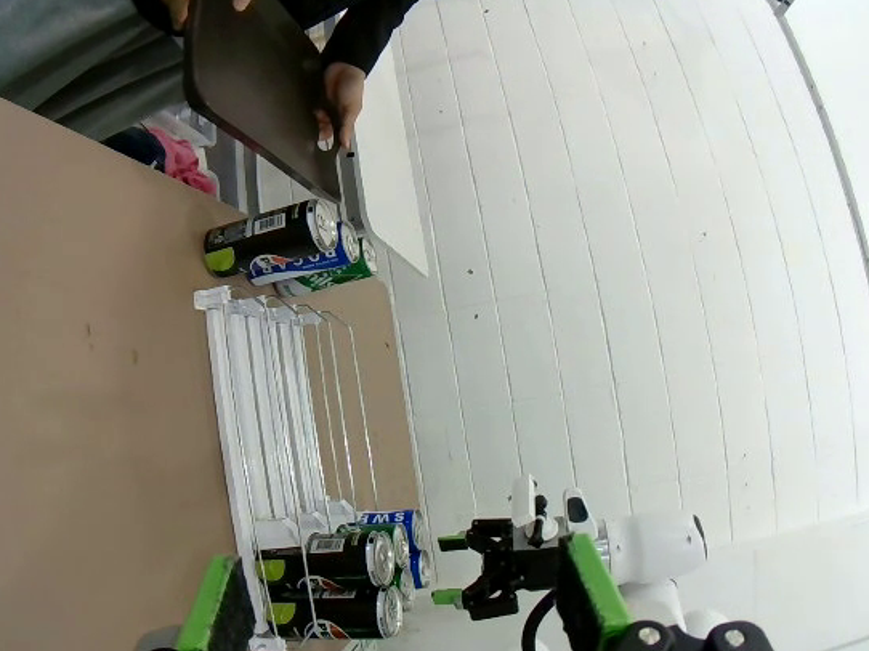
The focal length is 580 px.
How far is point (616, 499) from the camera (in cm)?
201.2
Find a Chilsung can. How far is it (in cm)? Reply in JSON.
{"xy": [348, 614], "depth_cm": 53.4}
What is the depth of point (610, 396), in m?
2.028
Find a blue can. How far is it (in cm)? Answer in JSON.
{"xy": [266, 270], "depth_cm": 62.3}
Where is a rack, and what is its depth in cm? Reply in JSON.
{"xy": [284, 403], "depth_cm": 69.8}
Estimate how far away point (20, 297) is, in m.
0.336
